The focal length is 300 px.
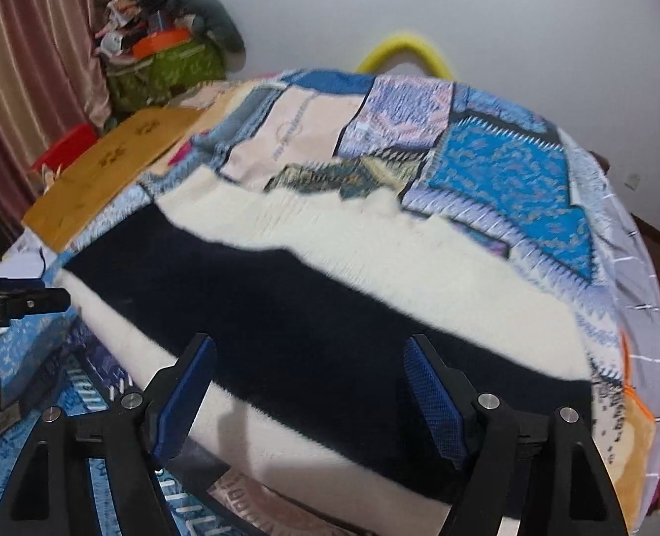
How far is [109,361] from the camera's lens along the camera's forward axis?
7.52 inches

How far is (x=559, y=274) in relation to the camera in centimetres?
27.3

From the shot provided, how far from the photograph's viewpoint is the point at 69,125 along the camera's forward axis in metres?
1.019

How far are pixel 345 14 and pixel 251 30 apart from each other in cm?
51.4

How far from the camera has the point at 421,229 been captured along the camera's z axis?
0.759 feet

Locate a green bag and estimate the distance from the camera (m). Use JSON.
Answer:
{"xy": [169, 65], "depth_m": 1.043}

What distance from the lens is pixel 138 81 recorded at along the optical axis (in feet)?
3.556

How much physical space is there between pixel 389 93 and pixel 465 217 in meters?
0.362

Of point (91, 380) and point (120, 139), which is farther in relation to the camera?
point (120, 139)

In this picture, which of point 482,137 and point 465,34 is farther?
point 465,34

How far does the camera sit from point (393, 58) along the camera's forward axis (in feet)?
3.554

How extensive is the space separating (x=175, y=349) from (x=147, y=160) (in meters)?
0.548

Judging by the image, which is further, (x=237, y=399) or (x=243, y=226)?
(x=243, y=226)

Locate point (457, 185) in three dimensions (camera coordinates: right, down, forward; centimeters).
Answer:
(14.7, -9.3, 31.9)

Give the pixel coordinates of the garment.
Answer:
(318, 312)

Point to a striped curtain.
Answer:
(6, 75)

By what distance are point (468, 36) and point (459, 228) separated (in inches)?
46.08

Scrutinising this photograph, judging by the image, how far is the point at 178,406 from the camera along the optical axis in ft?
0.239

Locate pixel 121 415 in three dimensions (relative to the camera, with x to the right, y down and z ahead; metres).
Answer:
(-0.055, 0.040, 0.060)

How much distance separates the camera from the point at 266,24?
3.673ft
